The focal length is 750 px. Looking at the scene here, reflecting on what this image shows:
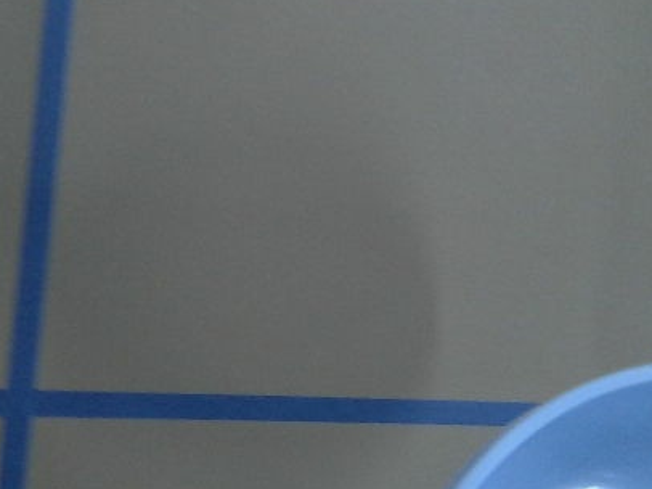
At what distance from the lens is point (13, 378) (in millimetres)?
263

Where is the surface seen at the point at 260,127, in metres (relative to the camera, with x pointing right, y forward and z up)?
(-0.024, 0.280, 0.043)

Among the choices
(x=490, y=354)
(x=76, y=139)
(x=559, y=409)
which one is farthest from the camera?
(x=490, y=354)

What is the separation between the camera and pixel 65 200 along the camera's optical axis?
268mm

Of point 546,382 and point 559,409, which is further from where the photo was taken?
point 546,382

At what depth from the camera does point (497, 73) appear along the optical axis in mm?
296

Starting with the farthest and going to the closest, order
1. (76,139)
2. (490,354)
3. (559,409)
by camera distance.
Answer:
(490,354), (76,139), (559,409)

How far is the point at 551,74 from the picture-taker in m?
0.300

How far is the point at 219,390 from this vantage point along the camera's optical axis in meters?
0.272

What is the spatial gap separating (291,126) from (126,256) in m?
0.077

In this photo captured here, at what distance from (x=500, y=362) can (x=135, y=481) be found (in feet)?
0.475

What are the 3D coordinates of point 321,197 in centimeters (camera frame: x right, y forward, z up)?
(-0.1, 28.2, 1.8)

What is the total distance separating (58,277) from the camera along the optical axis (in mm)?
266

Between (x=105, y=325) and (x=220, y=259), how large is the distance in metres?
0.047

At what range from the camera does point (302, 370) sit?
27.7 cm

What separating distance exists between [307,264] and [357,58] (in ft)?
0.263

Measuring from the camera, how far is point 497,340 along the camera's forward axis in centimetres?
29.0

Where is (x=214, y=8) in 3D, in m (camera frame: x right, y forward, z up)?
(-0.041, 0.279, 0.086)

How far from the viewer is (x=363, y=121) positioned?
11.26 inches

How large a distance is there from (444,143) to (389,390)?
97mm

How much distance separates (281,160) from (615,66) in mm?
142
